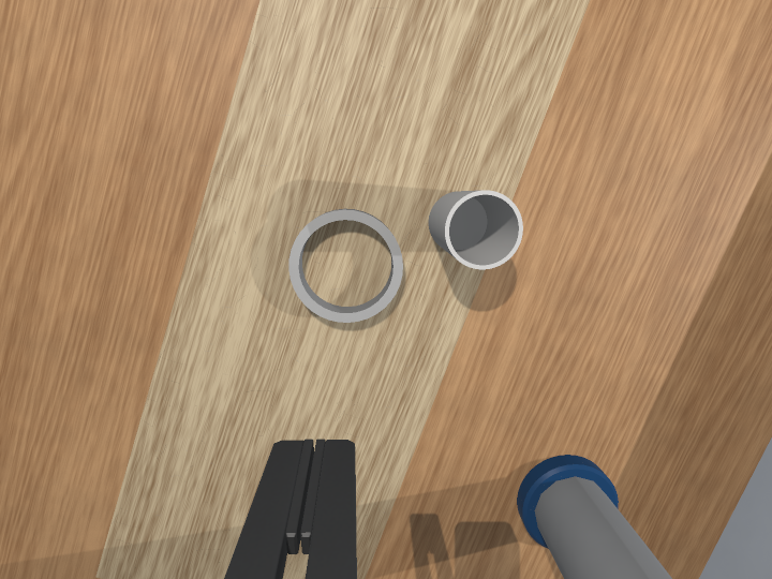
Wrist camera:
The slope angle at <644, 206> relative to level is 0 degrees.
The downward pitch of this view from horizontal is 79 degrees.
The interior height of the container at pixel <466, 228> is 8.4 cm.
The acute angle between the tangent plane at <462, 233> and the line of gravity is 90 degrees.
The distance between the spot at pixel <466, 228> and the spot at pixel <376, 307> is 10.0 cm.
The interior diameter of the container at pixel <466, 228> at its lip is 4.7 cm.
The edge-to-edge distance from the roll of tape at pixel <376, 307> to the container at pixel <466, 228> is 2.9 cm.
